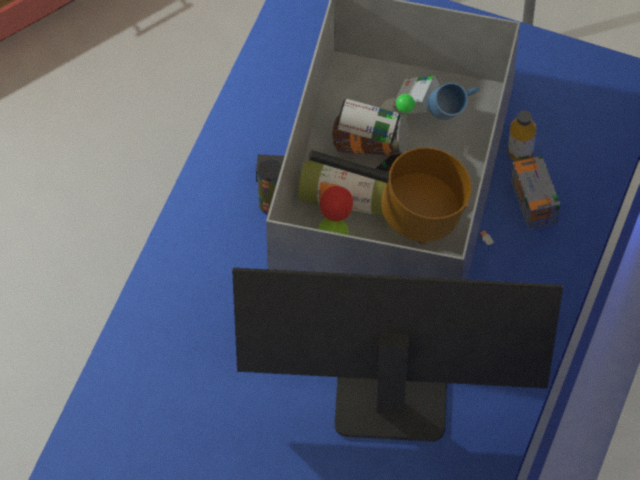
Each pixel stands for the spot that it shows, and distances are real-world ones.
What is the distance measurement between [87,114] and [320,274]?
195.5 cm

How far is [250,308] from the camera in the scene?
497.5 cm

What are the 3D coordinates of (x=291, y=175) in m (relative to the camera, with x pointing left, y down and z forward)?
(0.059, -0.133, 5.433)

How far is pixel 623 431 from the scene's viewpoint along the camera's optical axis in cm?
619.8

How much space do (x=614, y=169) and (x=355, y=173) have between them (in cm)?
61.8

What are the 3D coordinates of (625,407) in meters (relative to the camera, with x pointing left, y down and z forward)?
(-0.723, 0.397, 6.233)

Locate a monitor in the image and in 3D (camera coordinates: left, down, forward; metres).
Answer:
[394, 340], at (-0.142, 0.191, 5.010)

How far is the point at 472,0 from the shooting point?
688.2cm

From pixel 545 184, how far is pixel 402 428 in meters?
0.62

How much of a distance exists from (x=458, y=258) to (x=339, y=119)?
17.24 inches

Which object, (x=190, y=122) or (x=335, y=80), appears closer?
(x=335, y=80)

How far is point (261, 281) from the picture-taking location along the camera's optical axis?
489.0 centimetres

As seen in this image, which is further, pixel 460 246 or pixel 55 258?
pixel 55 258

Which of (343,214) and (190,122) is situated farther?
(190,122)

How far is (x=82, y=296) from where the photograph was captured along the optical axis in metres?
6.39

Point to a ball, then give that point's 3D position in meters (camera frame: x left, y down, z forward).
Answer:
[405, 103], at (-0.178, -0.284, 5.485)

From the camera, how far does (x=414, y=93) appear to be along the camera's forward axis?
5541 mm

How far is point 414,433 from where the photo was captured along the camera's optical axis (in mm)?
5208

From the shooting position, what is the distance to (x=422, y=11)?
18.145 feet
